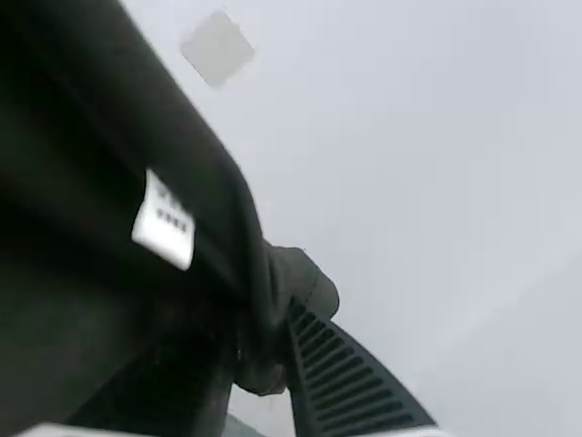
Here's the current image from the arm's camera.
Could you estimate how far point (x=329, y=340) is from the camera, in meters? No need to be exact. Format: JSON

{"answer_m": 0.11}

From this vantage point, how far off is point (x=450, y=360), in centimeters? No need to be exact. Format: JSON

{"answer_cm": 67}

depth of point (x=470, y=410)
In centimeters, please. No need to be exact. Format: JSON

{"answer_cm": 69}

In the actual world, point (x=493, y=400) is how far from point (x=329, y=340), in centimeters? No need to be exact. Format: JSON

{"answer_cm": 69}

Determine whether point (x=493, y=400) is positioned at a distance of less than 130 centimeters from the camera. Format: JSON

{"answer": true}

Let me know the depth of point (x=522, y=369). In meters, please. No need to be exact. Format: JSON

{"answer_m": 0.67}

